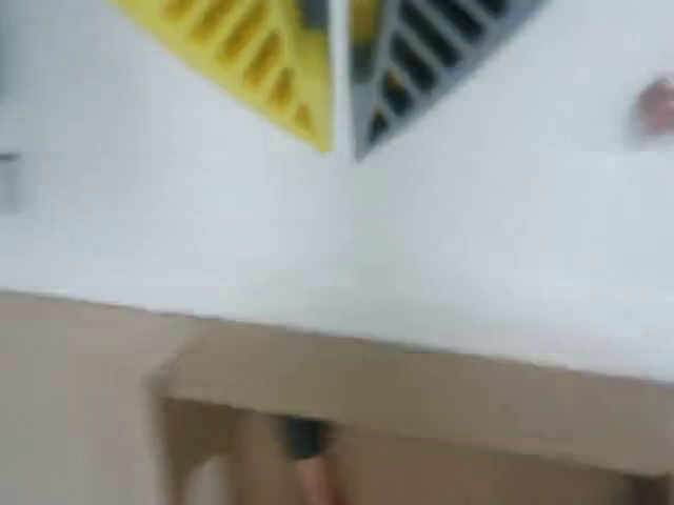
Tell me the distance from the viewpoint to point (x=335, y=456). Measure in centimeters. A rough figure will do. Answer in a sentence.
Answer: The distance from the camera to point (x=335, y=456) comes out to 28 cm.
